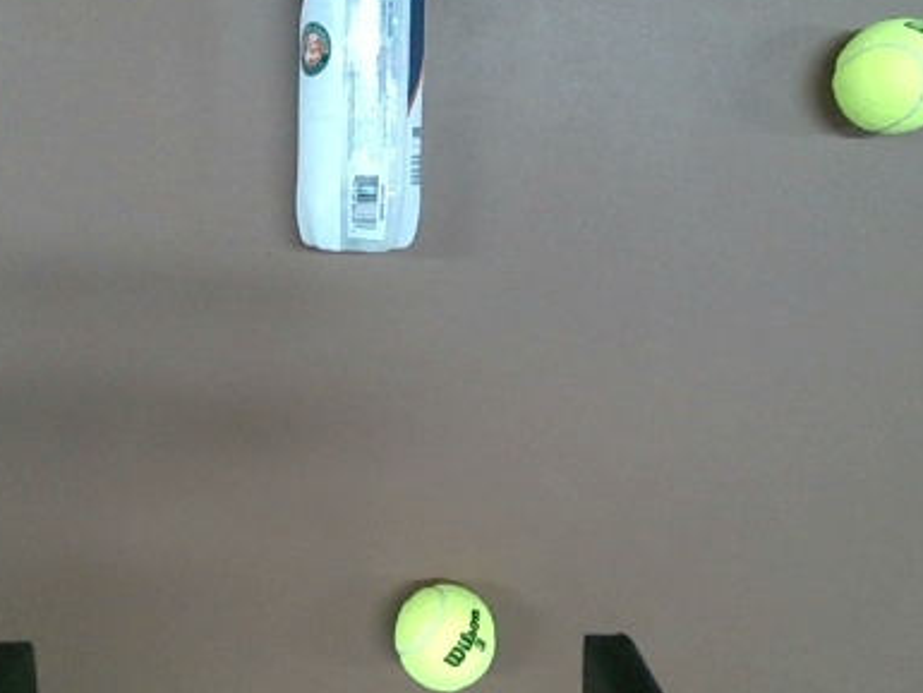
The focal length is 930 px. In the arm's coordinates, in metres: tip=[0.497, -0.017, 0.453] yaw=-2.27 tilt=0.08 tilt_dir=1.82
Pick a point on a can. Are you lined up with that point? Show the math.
Can: pixel (363, 63)
Where the gripper would land: (380, 280)
Error right in the image ≈ -0.007 m
Error up in the image ≈ 0.134 m
Image right, in the arm's axes = (cos(yaw), sin(yaw)) = (cos(-2.27), sin(-2.27)) = (-0.644, -0.765)
Image up, in the arm's axes = (-sin(yaw), cos(yaw)) = (0.765, -0.644)
Move = error right · image right + error up · image up = -0.007 · (-0.644, -0.765) + 0.134 · (0.765, -0.644) = (0.107, -0.081) m
Target = tip + move = (0.497, -0.017) + (0.107, -0.081) = (0.604, -0.098) m
Distance to move = √(0.107² + (-0.081)²) = 0.134 m
Lined up (within 0.02 m)? 0.134 ≥ 0.02, so no
